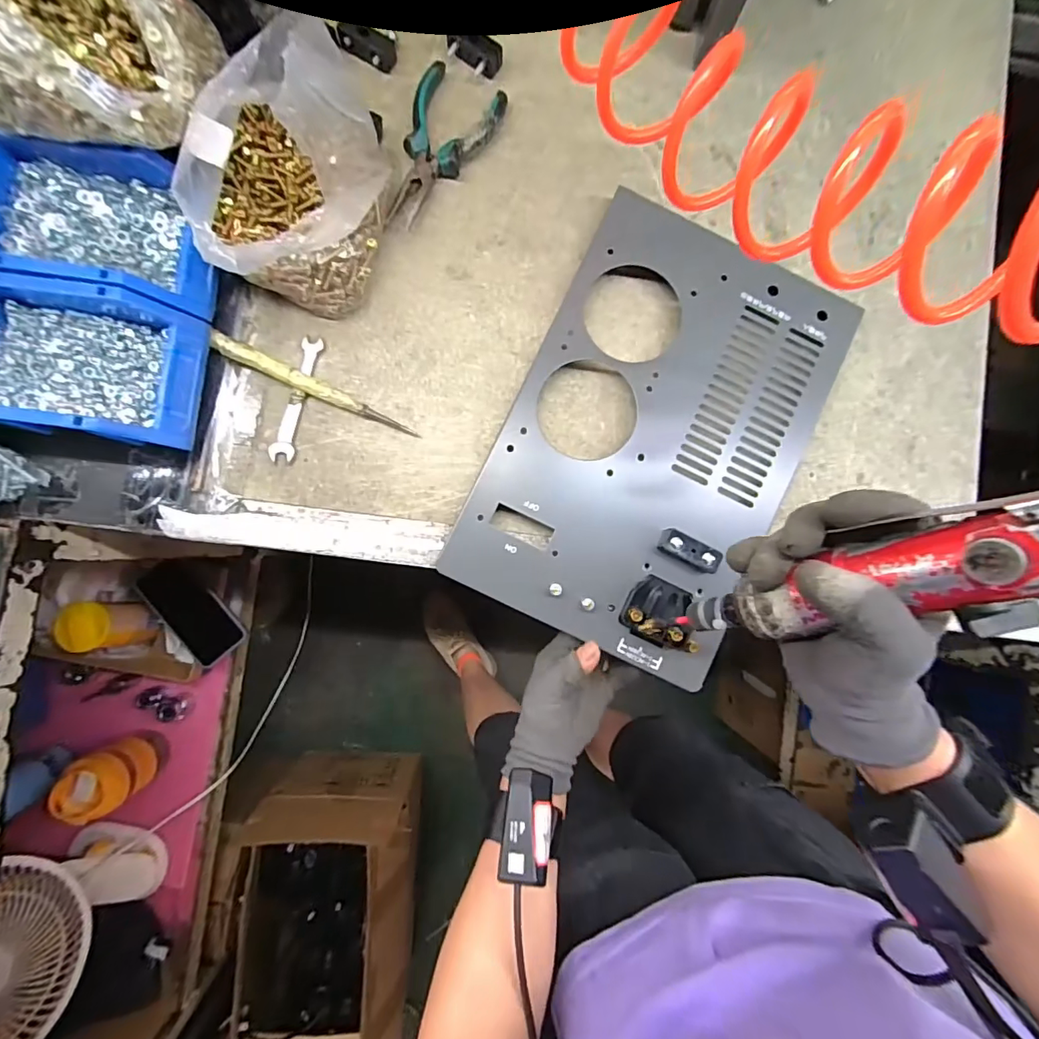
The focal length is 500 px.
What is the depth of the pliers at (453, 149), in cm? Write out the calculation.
Edge pixels: (502, 90), (386, 225)
Actual size across the view ~ 15.8 cm
Size in the image = sqrt((502 - 386)**2 + (225 - 90)**2) = 178 px
Depth = focal length * actual size / size in the image = 500 * 15.8 / 178 = 44.4 cm
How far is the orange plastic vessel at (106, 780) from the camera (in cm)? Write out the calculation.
Edge pixels: (46, 809), (166, 747)
Actual size across the view ~ 19.0 cm
Size in the image = sqrt((166 - 46)**2 + (809 - 747)**2) = 135 px
Depth = focal length * actual size / size in the image = 500 * 19.0 / 135 = 70.4 cm
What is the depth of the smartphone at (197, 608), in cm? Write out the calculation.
Edge pixels: (151, 567), (228, 654)
Actual size across the view ~ 16.8 cm
Size in the image = sqrt((228 - 151)**2 + (654 - 567)**2) = 116 px
Depth = focal length * actual size / size in the image = 500 * 16.8 / 116 = 72.4 cm
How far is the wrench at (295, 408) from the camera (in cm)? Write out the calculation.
Edge pixels: (312, 338), (278, 462)
Actual size across the view ~ 11.2 cm
Size in the image = sqrt((312 - 278)**2 + (462 - 338)**2) = 129 px
Depth = focal length * actual size / size in the image = 500 * 11.2 / 129 = 43.4 cm
